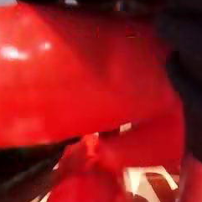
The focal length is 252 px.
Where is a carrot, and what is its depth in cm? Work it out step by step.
Pixel: (42, 72)
Opposite edges: (41, 6), (49, 142)
Size in pixels = √((49 − 41)² + (142 − 6)²) = 136 px
Actual size ≈ 4.2 cm
Distance from the camera = focal length × actual size / size in pixels = 252 × 4.2 / 136 = 7.8 cm
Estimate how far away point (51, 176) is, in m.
0.127
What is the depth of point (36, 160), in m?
0.134
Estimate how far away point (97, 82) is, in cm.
7.7
